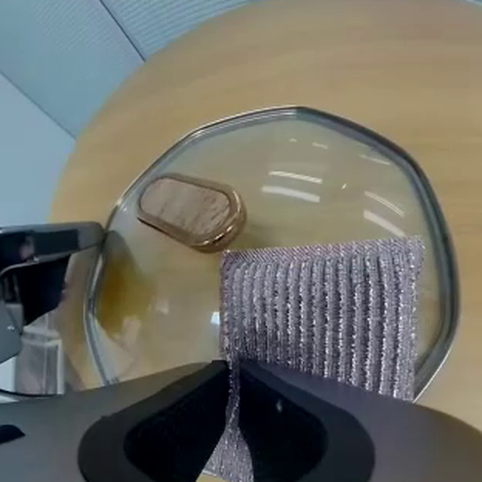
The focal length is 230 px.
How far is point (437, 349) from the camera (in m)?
0.099
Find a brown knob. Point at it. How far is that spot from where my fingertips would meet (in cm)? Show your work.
Where the fingertips would meet: pixel (216, 361), depth ~ 10.7 cm
Brown knob: pixel (190, 209), depth ~ 11.1 cm
Ahead = object depth - fingertip depth = 11.1 - 10.7 = 0.4 cm
Right of the fingertips ~ -1.3 cm
Down from the fingertips ~ -7.4 cm
Straight-line distance = sqrt(ahead**2 + right**2 + down**2) = sqrt(0.4**2 + (-1.3)**2 + (-7.4)**2) = 7.5 cm
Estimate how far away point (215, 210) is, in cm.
10.4
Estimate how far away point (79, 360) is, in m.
0.193
